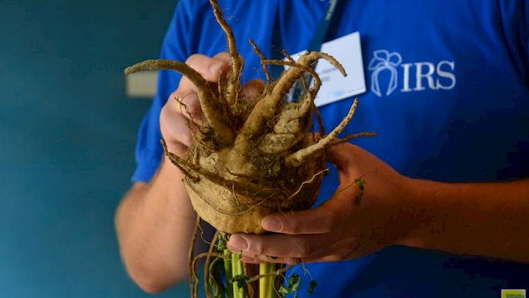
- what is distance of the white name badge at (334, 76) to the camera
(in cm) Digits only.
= 61.0
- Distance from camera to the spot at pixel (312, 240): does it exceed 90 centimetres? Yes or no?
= no
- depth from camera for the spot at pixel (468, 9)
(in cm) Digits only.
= 57.3
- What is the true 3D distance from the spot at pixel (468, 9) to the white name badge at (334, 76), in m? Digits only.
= 0.124
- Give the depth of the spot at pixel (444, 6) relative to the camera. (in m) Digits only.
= 0.581
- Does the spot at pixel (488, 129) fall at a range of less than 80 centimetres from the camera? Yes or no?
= yes
